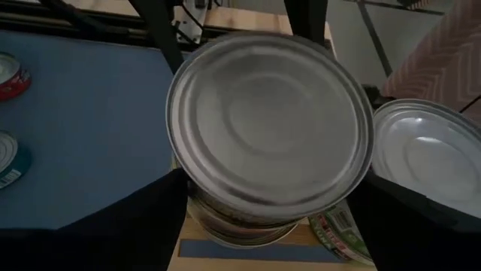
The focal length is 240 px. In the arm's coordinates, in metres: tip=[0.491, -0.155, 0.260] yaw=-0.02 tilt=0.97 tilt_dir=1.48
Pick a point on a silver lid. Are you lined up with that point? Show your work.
Silver lid: pixel (269, 117)
Going straight down, the gripper lands at: (265, 178)
Gap right in the image ~ -0.003 m
Gap up in the image ~ 0.013 m
Image right, in the arm's axes = (cos(yaw), sin(yaw)) = (cos(-0.02), sin(-0.02)) = (1.000, -0.020)
Image up, in the arm's axes = (-sin(yaw), cos(yaw)) = (0.020, 1.000)
Move = gap right * image right + gap up * image up = -0.003 * (1.000, -0.020) + 0.013 * (0.020, 1.000) = (-0.003, 0.013) m
Goal = tip + move = (0.491, -0.155) + (-0.003, 0.013) = (0.488, -0.142) m
Distance to move = sqrt((-0.003)**2 + 0.013**2) = 0.013 m
Lined up (within 0.02 m)? 0.013 < 0.02, so yes
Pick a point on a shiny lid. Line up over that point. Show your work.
Shiny lid: pixel (9, 145)
Going straight down, the gripper lands at: (265, 178)
Gap right in the image ~ -0.319 m
Gap up in the image ~ 0.135 m
Image right, in the arm's axes = (cos(yaw), sin(yaw)) = (cos(-0.02), sin(-0.02)) = (1.000, -0.020)
Image up, in the arm's axes = (-sin(yaw), cos(yaw)) = (0.020, 1.000)
Move = gap right * image right + gap up * image up = -0.319 * (1.000, -0.020) + 0.135 * (0.020, 1.000) = (-0.316, 0.141) m
Goal = tip + move = (0.491, -0.155) + (-0.316, 0.141) = (0.175, -0.014) m
Distance to move = sqrt((-0.316)**2 + 0.141**2) = 0.346 m
Lined up already (within 0.02 m)? 0.346 >= 0.02, so no
